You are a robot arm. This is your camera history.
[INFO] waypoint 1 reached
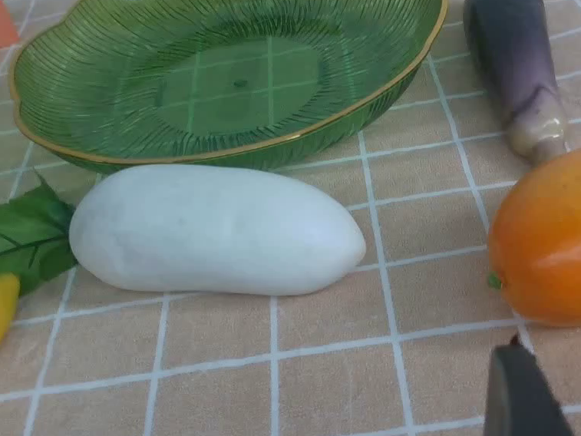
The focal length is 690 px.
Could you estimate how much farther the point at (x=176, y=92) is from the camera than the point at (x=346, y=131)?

3.7 inches

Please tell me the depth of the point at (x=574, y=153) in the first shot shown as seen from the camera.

10.1 inches

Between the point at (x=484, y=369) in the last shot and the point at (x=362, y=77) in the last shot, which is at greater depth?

the point at (x=362, y=77) in the last shot

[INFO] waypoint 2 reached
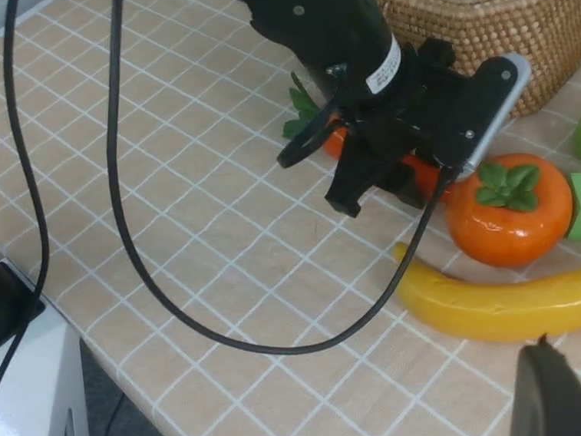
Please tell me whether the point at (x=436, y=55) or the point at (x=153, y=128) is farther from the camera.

the point at (x=153, y=128)

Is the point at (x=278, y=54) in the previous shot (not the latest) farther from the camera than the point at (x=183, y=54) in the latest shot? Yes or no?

no

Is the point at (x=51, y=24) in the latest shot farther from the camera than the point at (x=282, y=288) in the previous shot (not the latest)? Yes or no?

yes

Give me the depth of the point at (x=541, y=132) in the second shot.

22.9 inches

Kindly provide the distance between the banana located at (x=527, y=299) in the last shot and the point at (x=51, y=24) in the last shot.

28.6 inches

